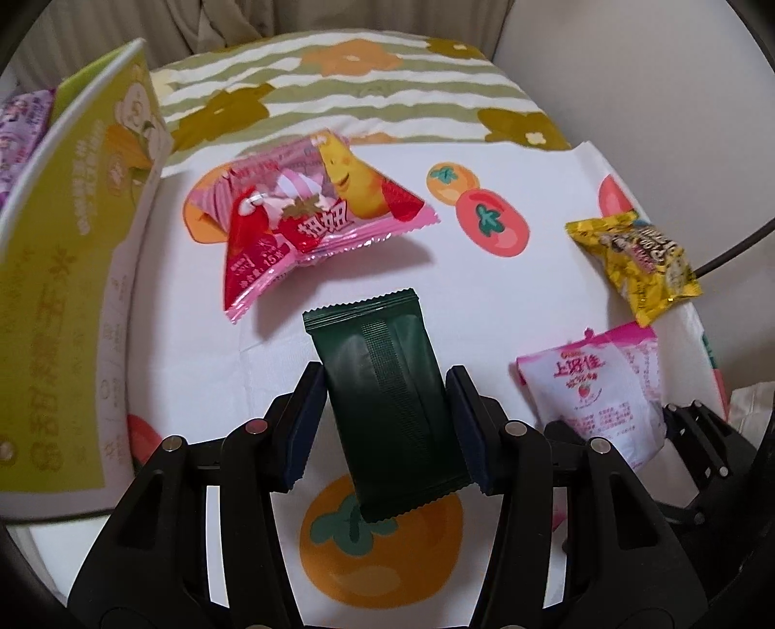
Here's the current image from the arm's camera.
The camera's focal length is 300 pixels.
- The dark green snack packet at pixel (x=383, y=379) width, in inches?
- 1.6 inches
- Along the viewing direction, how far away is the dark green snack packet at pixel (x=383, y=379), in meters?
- 0.107 meters
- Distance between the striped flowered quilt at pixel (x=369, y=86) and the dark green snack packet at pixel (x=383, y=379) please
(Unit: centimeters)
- 70.0 centimeters
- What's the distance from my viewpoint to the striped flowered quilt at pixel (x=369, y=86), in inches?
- 22.4 inches
